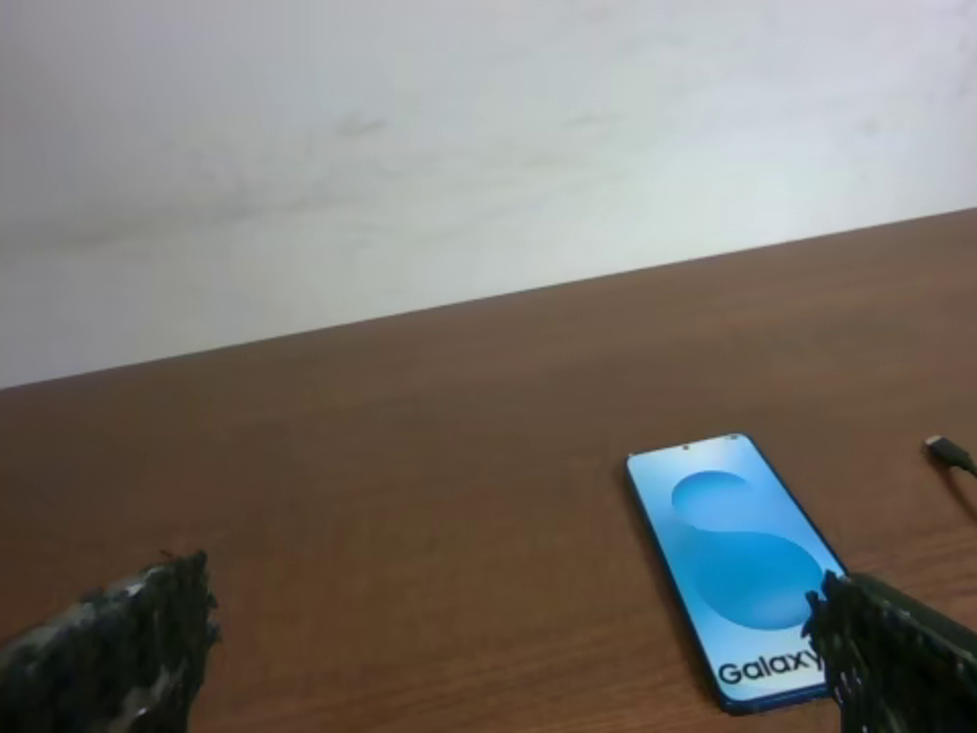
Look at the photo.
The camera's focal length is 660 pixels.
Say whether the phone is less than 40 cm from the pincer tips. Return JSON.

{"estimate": true}

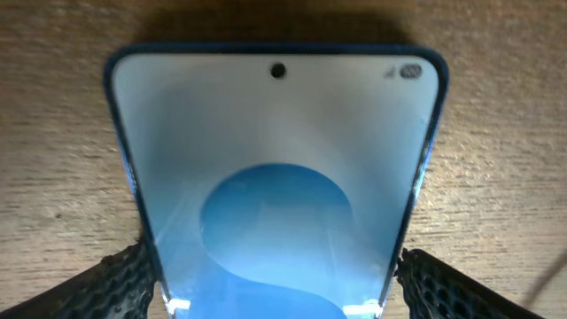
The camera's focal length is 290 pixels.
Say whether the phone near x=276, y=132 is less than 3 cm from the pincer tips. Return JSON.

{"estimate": false}

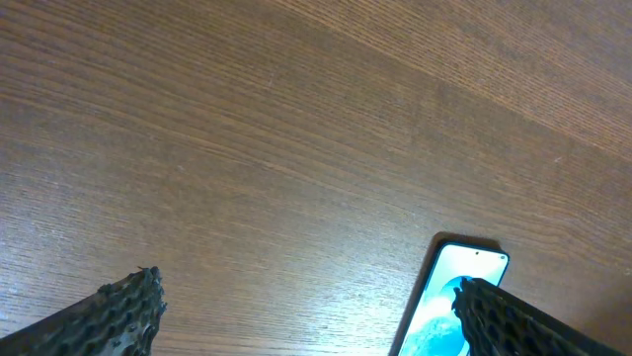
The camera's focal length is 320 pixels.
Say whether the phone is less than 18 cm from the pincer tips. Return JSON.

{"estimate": false}

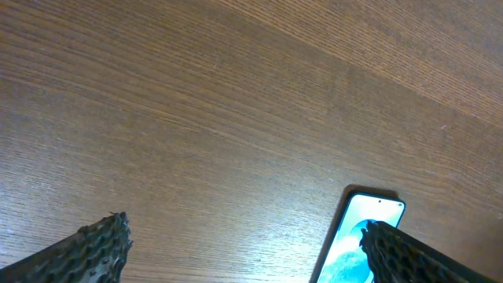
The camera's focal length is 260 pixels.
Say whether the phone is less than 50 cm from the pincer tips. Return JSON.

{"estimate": true}

